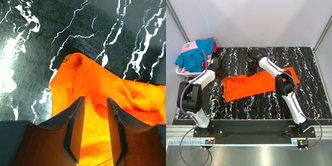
Tell the distance of the fingers tips to the orange cloth at (90, 79). Measure in inches. Leave out the unit.

1.7

